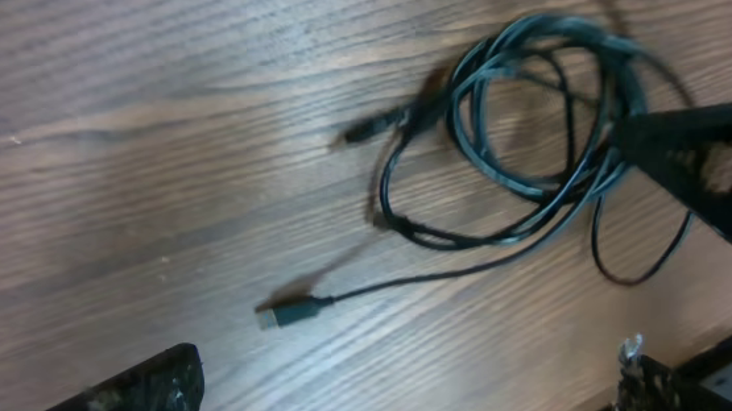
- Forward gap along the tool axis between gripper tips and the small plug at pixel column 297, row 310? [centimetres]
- 15.2 cm.
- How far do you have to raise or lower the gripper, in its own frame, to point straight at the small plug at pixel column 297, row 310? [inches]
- Down 4.1 in.
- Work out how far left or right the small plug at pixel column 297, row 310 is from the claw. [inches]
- Left 3.0 in.
